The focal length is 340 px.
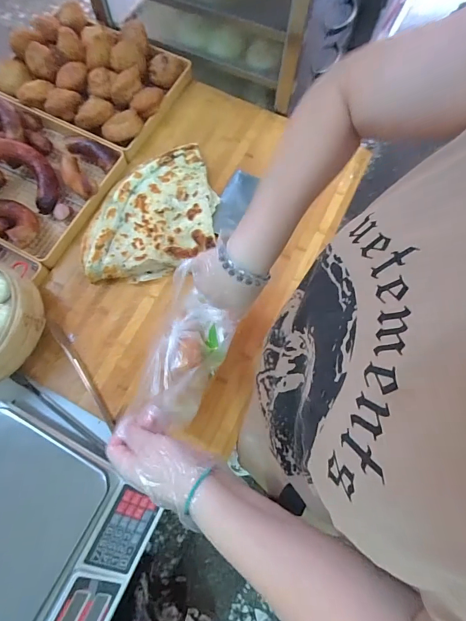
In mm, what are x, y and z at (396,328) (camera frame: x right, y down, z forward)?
(100, 9, 221)

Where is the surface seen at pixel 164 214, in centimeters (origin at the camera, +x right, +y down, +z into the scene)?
(-14.4, -20.1, 67.9)

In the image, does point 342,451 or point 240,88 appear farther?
point 240,88

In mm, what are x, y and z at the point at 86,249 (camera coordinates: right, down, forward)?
(-286, -122, 638)

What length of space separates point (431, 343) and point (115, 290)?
0.587 meters

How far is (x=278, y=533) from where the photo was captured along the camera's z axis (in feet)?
1.024

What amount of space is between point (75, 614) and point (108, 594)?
0.047 meters

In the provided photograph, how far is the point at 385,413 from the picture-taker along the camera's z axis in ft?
0.686

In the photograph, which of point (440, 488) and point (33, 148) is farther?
point (33, 148)

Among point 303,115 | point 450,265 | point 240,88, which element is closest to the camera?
point 450,265

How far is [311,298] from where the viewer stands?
0.995ft

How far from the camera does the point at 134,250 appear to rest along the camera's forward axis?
648 millimetres

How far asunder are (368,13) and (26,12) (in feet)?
7.155

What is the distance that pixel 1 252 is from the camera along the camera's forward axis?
0.668 meters

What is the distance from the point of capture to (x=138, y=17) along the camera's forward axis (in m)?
0.763

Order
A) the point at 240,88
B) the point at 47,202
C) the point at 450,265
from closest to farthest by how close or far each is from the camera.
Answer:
the point at 450,265 < the point at 47,202 < the point at 240,88

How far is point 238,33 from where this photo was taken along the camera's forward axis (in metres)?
0.727

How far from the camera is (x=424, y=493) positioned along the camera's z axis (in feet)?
0.585

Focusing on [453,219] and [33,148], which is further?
[33,148]

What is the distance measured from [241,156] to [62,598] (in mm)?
850

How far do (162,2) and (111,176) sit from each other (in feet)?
1.385

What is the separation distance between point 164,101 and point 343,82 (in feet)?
1.839

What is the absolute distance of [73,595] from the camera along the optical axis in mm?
500
